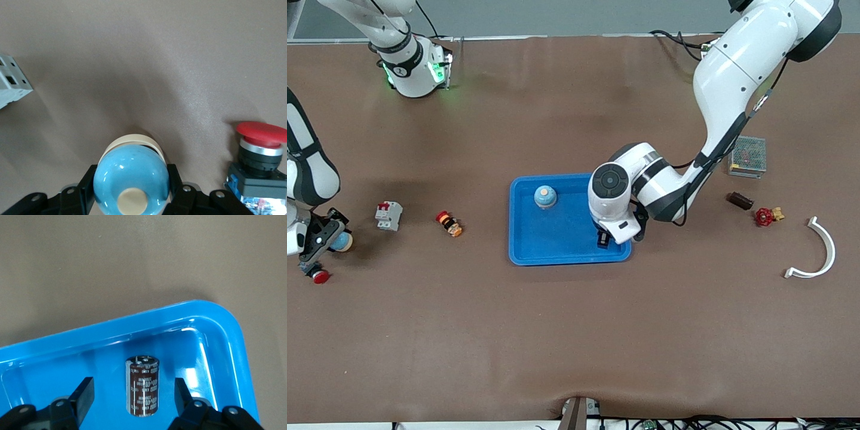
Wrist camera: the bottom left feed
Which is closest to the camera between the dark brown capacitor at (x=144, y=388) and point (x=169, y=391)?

That's the dark brown capacitor at (x=144, y=388).

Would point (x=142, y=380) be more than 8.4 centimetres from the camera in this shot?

Yes.

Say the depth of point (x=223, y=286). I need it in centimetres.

Its depth is about 15.8 centimetres.

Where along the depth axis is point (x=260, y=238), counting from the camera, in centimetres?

The camera is 15.1 centimetres from point (x=260, y=238).

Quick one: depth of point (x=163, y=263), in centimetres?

The depth is 16.0 centimetres.

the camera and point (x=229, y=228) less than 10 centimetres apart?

No.

